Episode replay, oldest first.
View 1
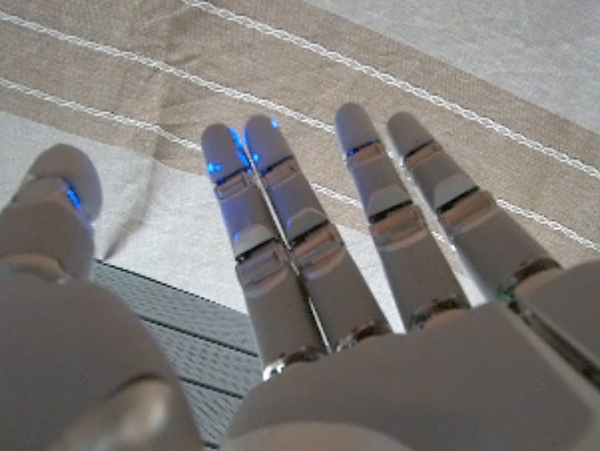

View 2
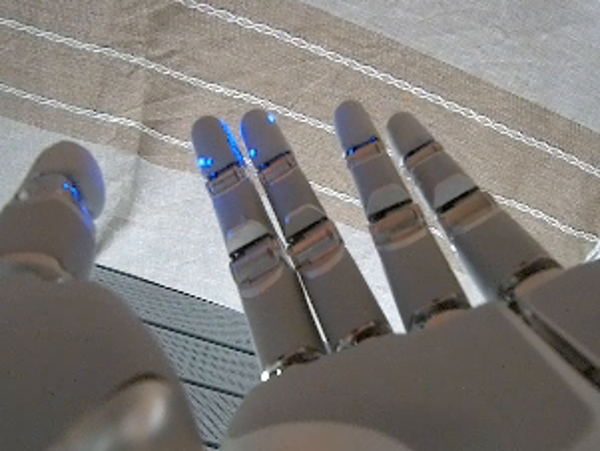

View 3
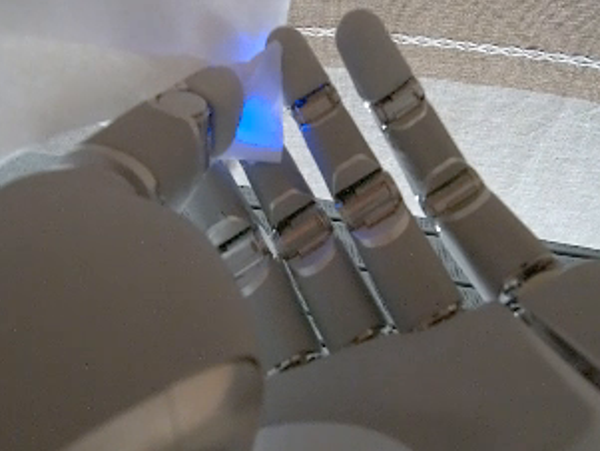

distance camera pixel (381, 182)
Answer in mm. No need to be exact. 116
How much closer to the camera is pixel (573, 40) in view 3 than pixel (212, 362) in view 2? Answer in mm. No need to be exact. 1225
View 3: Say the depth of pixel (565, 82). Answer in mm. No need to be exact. 624
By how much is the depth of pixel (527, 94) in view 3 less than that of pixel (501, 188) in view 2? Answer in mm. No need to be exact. 165
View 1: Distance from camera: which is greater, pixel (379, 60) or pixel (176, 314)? pixel (176, 314)
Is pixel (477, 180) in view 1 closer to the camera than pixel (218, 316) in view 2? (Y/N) Y
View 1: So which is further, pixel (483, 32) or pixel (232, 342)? pixel (232, 342)
